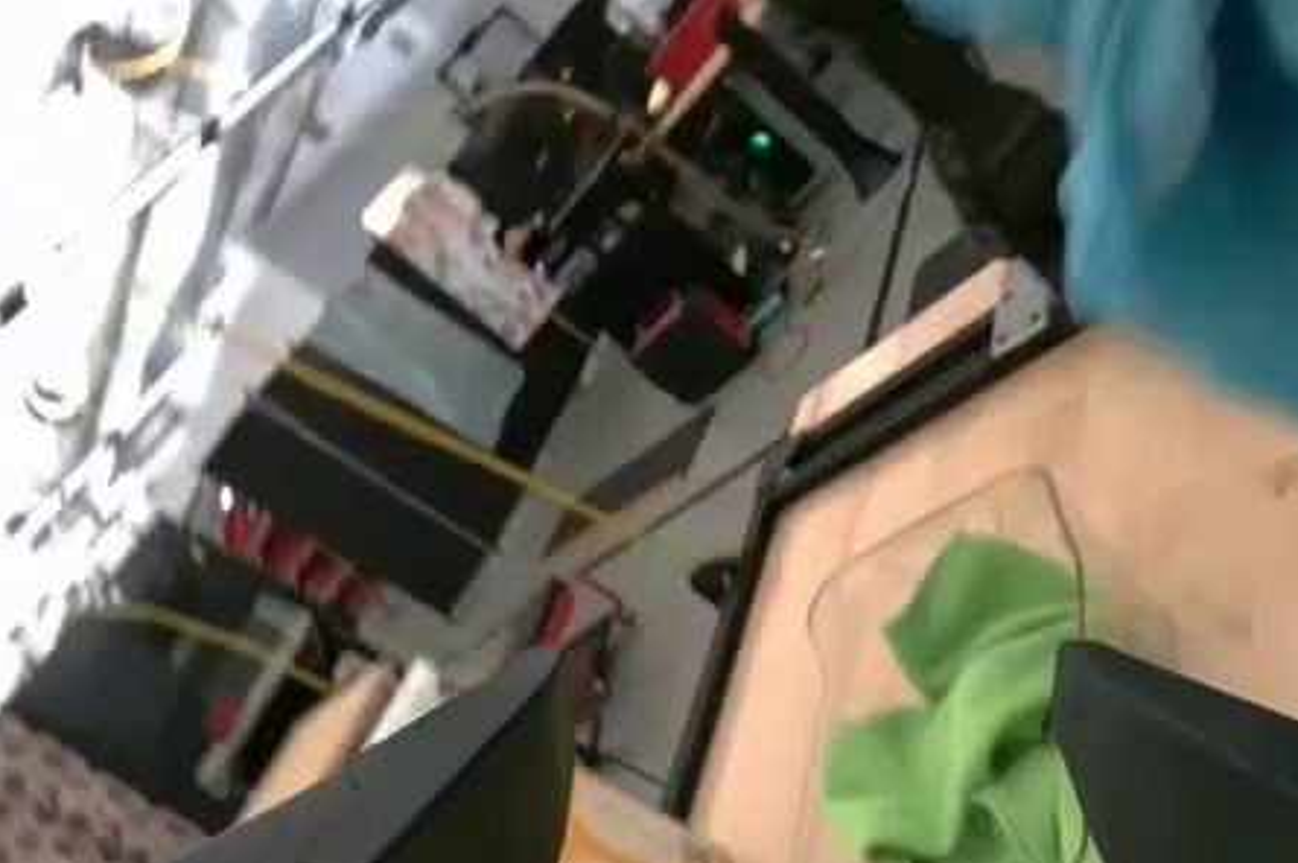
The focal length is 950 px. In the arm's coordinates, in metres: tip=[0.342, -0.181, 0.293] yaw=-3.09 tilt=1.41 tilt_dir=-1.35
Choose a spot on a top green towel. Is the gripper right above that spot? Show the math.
Top green towel: pixel (952, 800)
Spot straight below the gripper: below the image
Gap right in the image ≈ -0.122 m
Gap up in the image ≈ 0.207 m
Image right, in the arm's axes = (cos(yaw), sin(yaw)) = (cos(-3.09), sin(-3.09)) = (-0.999, -0.052)
Image up, in the arm's axes = (-sin(yaw), cos(yaw)) = (0.052, -0.999)
Move = gap right × image right + gap up × image up = -0.122 × (-0.999, -0.052) + 0.207 × (0.052, -0.999) = (0.133, -0.200) m
New position = tip + move = (0.342, -0.181) + (0.133, -0.200) = (0.475, -0.381) m
Distance to move = √(0.133² + (-0.200)²) = 0.240 m
Lined up (within 0.02 m)? 0.240 ≥ 0.02, so no
